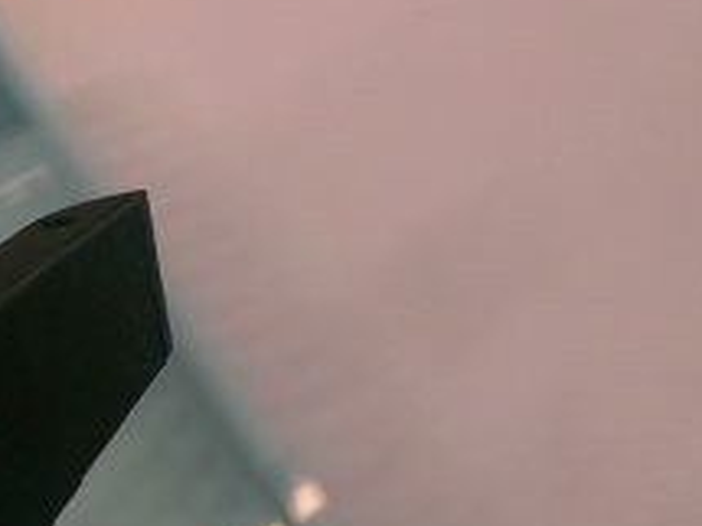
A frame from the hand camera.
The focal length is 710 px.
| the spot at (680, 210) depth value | 26.4 cm |
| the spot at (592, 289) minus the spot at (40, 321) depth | 18.2 cm |
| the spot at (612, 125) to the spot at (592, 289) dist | 8.0 cm |
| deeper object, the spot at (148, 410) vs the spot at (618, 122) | the spot at (618, 122) |
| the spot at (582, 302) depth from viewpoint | 24.8 cm |
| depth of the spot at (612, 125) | 28.5 cm |
